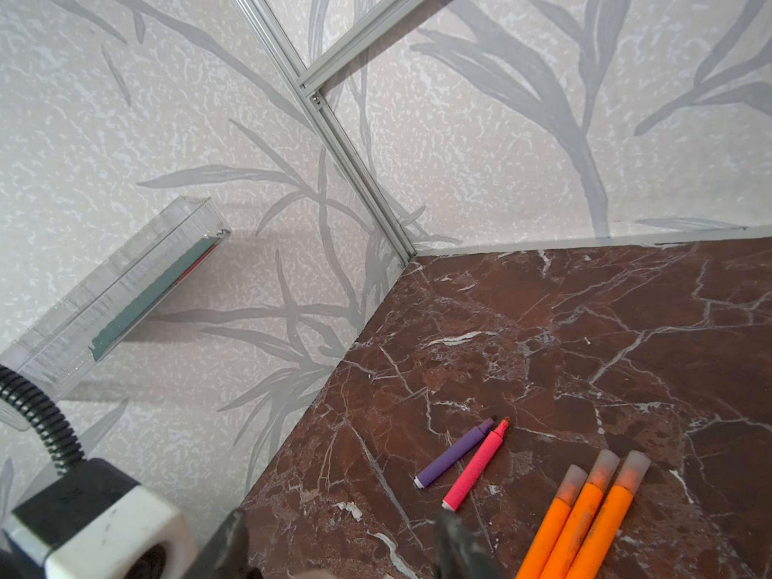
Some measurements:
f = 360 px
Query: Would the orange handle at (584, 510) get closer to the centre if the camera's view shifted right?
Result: yes
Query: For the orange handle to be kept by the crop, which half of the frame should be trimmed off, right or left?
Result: left
